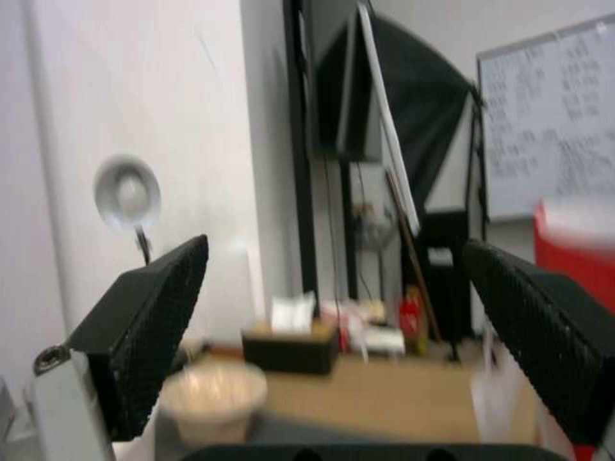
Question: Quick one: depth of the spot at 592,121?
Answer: It's 192 cm away.

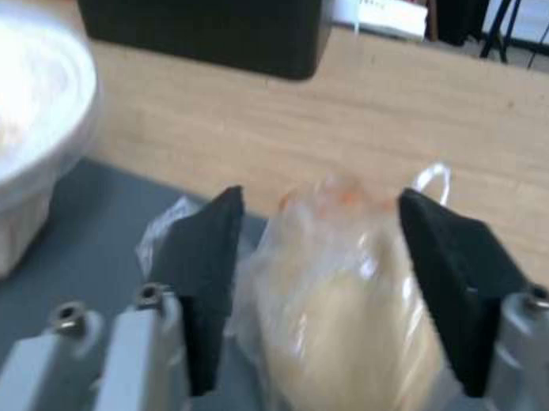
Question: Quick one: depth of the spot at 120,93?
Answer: It's 31 cm away.

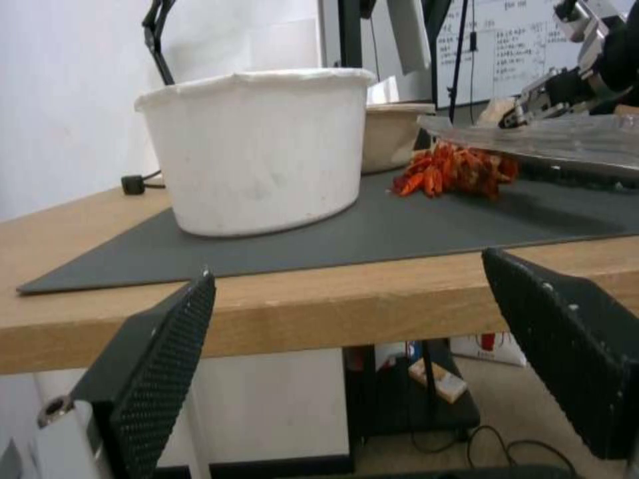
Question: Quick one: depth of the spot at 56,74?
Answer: It's 82 cm away.

